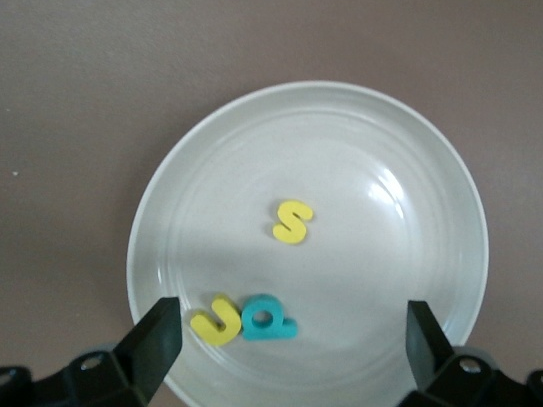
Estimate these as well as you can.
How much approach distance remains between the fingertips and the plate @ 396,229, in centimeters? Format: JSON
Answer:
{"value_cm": 7.6}
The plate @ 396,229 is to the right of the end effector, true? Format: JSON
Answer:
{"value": true}
